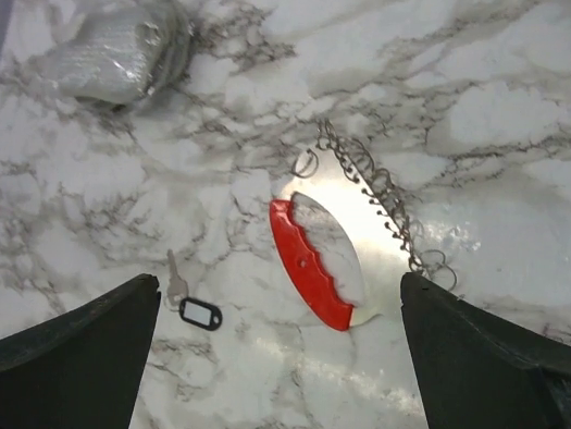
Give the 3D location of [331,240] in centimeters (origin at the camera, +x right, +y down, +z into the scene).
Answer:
(3.4, 1.9, 32.1)

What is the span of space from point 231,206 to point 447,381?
0.29 metres

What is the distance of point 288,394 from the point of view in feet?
1.04

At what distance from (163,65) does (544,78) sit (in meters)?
0.31

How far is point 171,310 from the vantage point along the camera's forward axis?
394 millimetres

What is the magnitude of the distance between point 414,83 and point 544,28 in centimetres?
8.4

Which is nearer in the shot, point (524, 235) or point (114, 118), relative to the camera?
point (524, 235)

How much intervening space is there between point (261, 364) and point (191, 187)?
17.4 centimetres

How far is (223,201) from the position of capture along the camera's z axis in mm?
382

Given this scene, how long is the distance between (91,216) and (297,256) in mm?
276

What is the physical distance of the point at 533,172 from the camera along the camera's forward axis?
0.26 meters

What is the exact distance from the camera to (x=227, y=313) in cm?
36.0

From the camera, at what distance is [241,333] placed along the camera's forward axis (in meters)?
0.35

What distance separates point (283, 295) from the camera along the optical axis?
1.097 ft

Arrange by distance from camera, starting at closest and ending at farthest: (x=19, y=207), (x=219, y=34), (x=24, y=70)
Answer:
(x=219, y=34), (x=19, y=207), (x=24, y=70)

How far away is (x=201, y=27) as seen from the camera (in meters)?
0.43

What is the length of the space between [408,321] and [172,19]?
369 millimetres

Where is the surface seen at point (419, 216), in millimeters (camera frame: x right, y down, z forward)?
(91, 1, 289)

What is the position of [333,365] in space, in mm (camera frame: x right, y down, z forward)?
(34, 108, 303)

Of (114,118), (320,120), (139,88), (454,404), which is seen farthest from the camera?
(114,118)

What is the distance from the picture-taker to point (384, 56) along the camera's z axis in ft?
1.06

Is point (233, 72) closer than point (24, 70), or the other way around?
point (233, 72)

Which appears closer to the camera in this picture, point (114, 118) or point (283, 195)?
point (283, 195)
